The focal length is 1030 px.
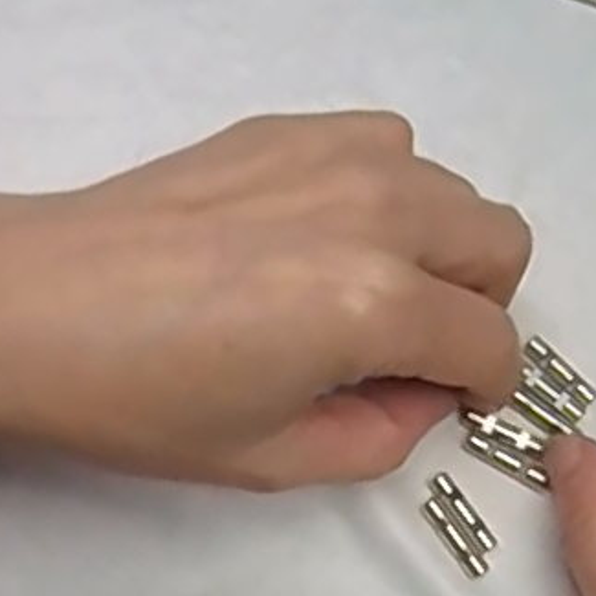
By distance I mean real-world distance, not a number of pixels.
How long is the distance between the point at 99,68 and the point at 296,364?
0.119 m

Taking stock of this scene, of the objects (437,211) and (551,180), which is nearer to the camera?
(437,211)

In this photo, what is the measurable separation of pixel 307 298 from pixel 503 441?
0.283 ft

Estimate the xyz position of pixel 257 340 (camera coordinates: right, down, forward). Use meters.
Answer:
(-0.007, 0.007, 0.177)

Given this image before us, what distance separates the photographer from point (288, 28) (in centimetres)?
26.5

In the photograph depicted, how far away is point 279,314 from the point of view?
0.175m

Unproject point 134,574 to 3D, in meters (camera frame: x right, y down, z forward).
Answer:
(-0.037, 0.063, 0.235)

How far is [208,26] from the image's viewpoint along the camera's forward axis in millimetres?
265

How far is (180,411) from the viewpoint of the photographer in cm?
18.3

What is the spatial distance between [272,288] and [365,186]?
2.6cm

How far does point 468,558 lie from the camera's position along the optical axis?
0.233 meters

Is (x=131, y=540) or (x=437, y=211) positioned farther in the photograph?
(x=131, y=540)

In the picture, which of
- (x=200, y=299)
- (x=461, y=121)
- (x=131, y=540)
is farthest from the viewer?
(x=461, y=121)

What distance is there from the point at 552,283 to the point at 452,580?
0.075 m

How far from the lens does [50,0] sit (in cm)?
26.7

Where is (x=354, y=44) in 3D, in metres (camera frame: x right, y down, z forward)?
(0.015, -0.065, 0.265)

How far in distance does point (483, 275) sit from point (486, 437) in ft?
0.158

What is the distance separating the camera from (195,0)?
0.876 ft

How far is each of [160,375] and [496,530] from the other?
99 mm

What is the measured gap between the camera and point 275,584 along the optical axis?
23.4 cm

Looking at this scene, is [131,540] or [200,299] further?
[131,540]

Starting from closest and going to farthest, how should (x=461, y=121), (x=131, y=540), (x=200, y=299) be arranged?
(x=200, y=299), (x=131, y=540), (x=461, y=121)

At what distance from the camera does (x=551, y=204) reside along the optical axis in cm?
25.5
